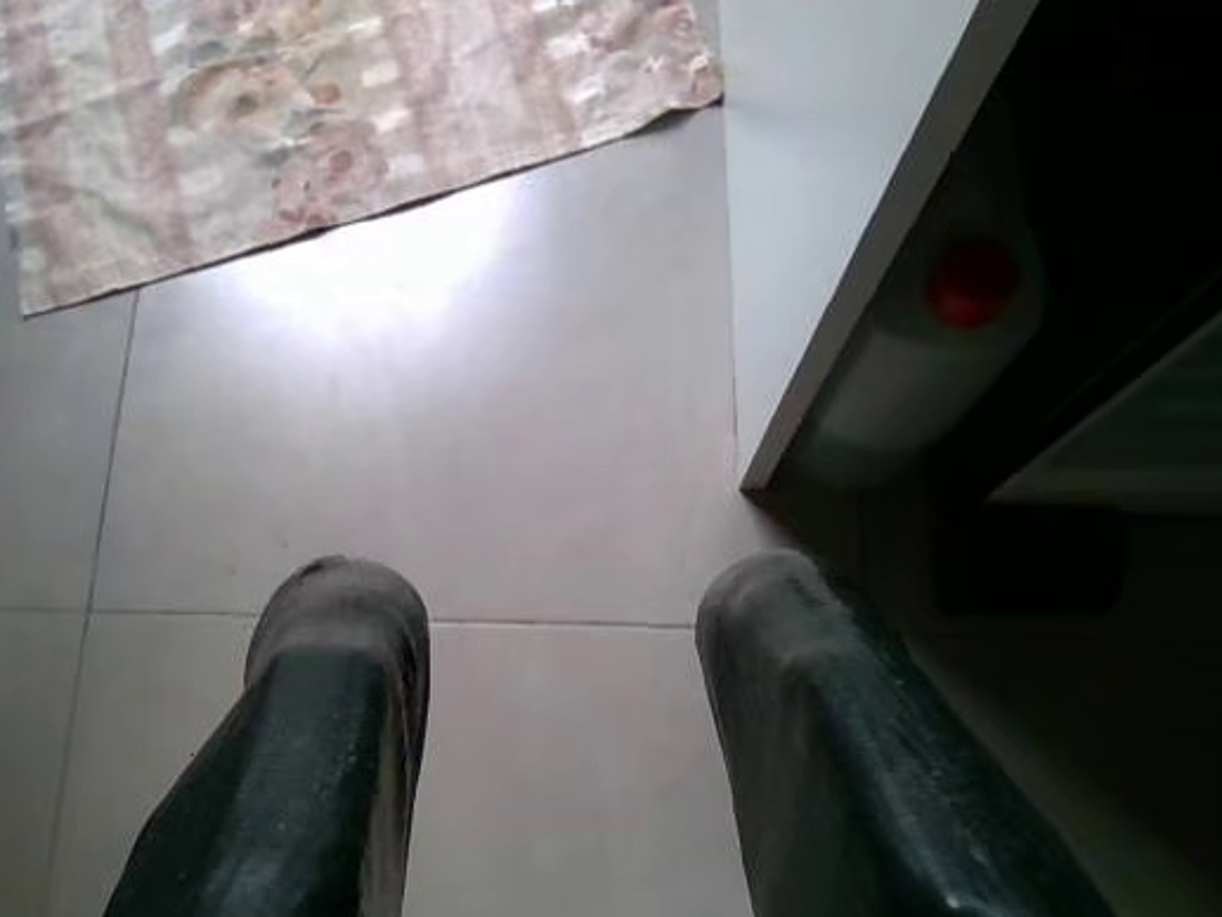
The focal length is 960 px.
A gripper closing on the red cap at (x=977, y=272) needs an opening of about 4.4 cm.
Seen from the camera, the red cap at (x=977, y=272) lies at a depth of 46.0 cm.
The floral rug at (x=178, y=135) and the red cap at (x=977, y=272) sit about 67.9 cm from each other.
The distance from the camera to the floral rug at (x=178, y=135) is 83.4 cm.
